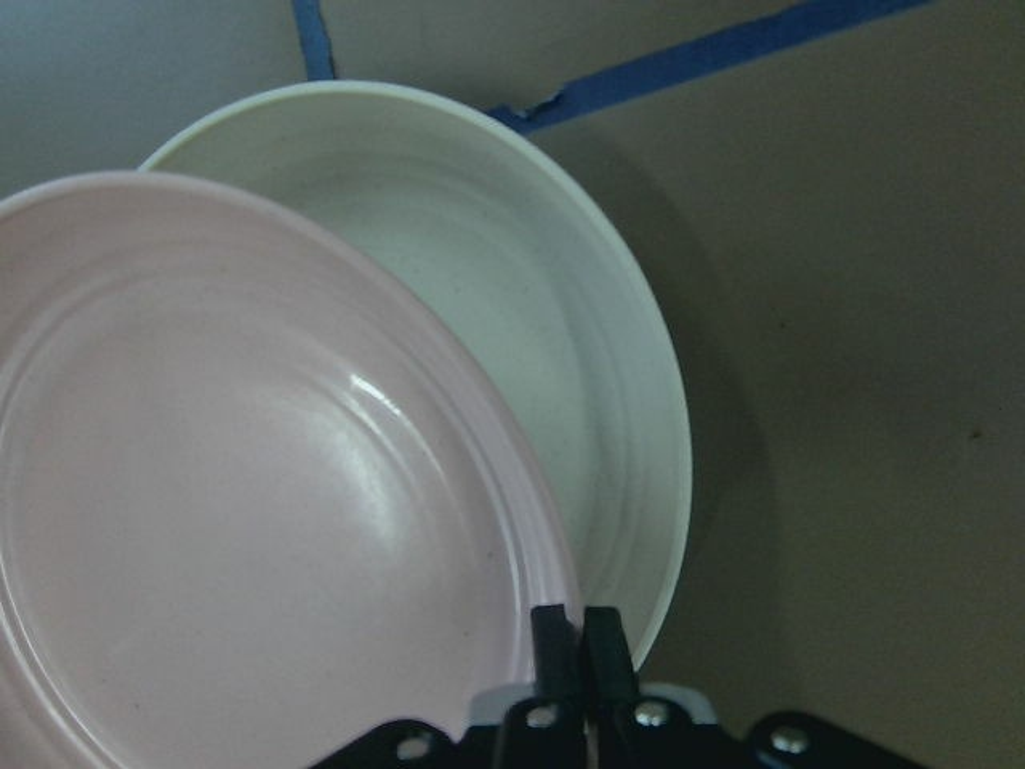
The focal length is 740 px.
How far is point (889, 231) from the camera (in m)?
0.18
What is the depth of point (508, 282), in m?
0.20
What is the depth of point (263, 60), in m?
0.23
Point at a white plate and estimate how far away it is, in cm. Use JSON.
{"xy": [529, 321], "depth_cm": 20.3}
